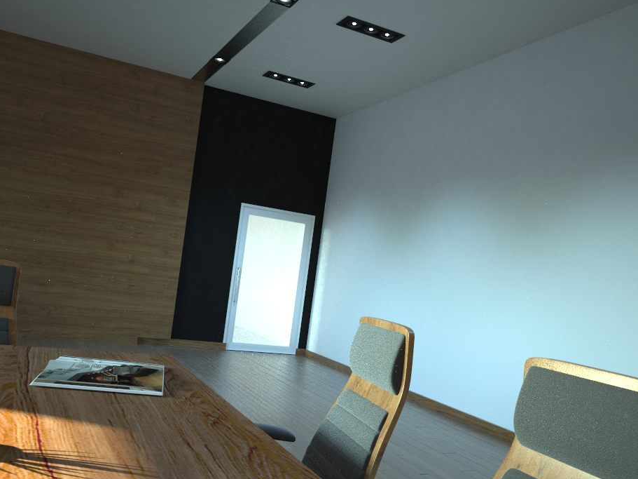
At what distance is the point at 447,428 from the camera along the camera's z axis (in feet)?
18.7

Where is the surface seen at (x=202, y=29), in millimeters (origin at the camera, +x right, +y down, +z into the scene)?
(-1255, -2256, 6833)

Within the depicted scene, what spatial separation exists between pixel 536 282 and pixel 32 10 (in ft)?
19.7

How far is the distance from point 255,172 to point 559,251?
5045mm

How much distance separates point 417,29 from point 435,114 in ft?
4.65

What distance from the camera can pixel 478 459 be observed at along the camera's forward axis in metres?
4.71

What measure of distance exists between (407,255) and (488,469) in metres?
3.31

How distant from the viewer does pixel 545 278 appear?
17.7 feet

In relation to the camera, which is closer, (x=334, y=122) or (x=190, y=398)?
(x=190, y=398)

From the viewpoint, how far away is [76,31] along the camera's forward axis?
742 cm

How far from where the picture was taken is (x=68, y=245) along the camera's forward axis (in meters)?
8.03

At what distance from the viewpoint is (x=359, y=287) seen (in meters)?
8.34

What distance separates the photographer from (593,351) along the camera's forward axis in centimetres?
483

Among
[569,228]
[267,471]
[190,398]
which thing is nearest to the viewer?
[267,471]

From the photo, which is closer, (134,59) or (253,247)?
(134,59)

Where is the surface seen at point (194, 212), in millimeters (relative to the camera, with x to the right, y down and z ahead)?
(-1768, -385, 8833)

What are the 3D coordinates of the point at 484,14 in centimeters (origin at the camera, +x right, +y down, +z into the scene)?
(146, -197, 557)

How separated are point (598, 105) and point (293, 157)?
507 cm

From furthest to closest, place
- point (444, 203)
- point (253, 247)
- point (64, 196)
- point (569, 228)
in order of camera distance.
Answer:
point (253, 247) > point (64, 196) > point (444, 203) > point (569, 228)

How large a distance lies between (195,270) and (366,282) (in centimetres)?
249

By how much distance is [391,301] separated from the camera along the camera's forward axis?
7.58 metres

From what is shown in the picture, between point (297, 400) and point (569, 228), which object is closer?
point (569, 228)

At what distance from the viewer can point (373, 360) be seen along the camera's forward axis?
1961 mm
